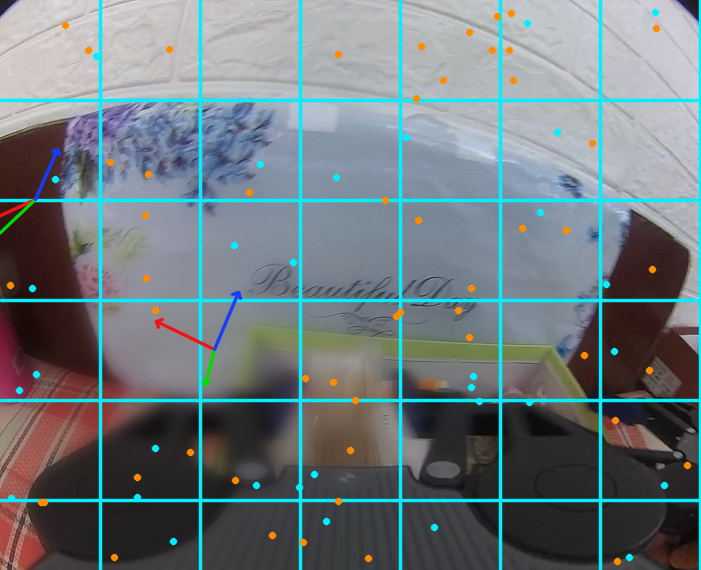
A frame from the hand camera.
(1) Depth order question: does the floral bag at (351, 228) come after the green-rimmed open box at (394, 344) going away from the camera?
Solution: no
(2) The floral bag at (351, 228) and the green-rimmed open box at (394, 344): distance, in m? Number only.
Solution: 0.100
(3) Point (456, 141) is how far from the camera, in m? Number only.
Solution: 0.185
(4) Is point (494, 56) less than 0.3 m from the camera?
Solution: yes
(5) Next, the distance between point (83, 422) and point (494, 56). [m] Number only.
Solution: 0.457
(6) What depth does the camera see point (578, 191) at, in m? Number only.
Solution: 0.202
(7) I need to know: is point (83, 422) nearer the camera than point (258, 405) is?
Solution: no
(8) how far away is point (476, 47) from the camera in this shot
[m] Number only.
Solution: 0.166
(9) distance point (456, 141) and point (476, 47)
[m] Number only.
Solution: 0.081
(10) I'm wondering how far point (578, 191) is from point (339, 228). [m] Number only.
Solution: 0.194
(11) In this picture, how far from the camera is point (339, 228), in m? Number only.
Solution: 0.207
